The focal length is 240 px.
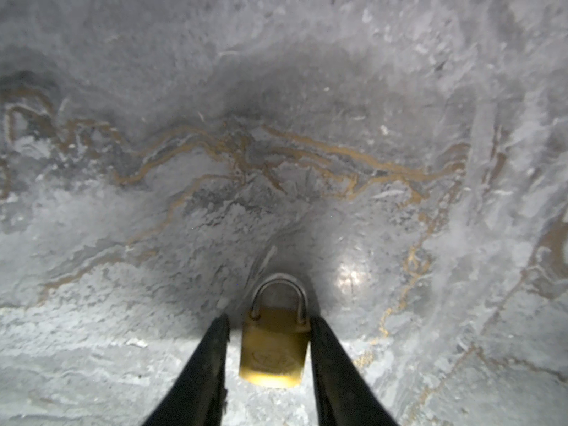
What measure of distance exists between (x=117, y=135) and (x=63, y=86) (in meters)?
0.020

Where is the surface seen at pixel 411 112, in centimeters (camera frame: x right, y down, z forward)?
(4.0, -3.0, 7.6)

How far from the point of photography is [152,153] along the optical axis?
2.97 inches

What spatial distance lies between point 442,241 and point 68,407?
0.172 meters

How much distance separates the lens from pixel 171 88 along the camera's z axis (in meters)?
0.070

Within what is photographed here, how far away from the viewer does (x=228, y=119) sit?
74mm

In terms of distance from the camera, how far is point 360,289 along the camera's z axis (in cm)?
9.5

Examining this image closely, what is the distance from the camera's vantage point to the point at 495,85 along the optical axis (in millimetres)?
75

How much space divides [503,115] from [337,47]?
0.056m

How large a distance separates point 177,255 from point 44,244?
0.049 m

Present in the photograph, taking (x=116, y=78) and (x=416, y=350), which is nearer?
(x=116, y=78)

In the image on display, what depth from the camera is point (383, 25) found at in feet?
0.223

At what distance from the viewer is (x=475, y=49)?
0.071 metres

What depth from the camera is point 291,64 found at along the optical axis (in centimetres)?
7.0

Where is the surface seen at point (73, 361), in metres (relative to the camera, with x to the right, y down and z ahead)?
(-0.091, 0.059, 0.100)

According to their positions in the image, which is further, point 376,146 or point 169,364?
point 169,364

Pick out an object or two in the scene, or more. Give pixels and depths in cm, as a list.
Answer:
- brass padlock [273,350]: 8.9 cm

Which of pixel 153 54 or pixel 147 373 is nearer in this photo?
pixel 153 54
